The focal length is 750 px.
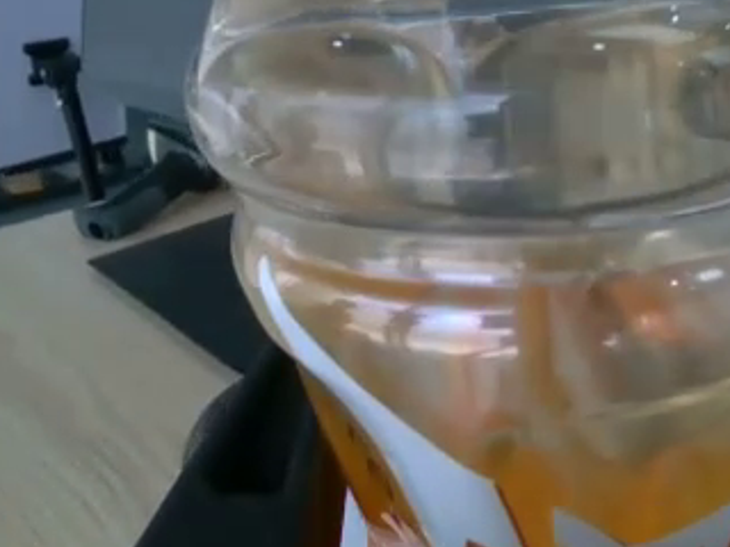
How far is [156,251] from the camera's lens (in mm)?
585

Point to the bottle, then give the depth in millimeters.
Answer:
(550, 343), 68 millimeters

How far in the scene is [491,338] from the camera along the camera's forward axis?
70 millimetres

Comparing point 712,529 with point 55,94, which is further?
point 55,94

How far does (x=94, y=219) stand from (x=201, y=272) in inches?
5.97

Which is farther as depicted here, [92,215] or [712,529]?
[92,215]

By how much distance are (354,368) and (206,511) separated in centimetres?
2.2

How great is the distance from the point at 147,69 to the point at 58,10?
522 mm

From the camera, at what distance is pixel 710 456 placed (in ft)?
0.23

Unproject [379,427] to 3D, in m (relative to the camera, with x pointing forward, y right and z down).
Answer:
(0.080, 0.002, 0.017)

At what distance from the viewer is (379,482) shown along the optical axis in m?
0.09

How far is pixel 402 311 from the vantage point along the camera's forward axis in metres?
0.07

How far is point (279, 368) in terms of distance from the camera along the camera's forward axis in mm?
100

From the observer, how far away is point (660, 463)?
7.1 cm

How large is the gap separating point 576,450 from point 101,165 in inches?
43.39

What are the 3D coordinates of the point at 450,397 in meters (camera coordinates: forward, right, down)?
(0.074, 0.009, 0.012)

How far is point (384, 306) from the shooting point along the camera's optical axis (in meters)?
0.07

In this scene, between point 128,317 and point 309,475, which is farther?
point 128,317
